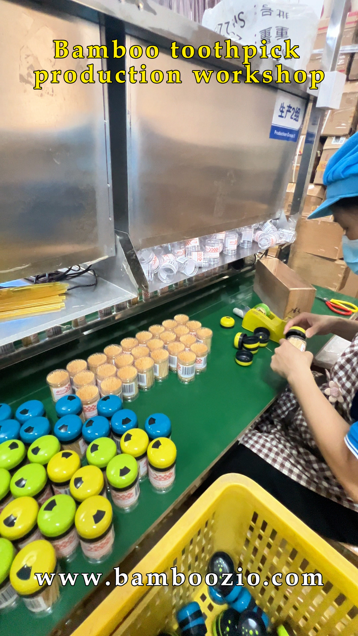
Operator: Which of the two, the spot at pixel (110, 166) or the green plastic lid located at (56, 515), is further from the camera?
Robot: the spot at pixel (110, 166)
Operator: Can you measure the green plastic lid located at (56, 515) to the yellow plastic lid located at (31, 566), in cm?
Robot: 4.3 cm
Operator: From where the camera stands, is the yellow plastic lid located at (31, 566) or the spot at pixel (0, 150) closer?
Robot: the yellow plastic lid located at (31, 566)
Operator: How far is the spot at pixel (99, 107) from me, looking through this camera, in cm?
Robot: 42.9 cm
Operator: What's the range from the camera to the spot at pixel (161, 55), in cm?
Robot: 44.7 cm
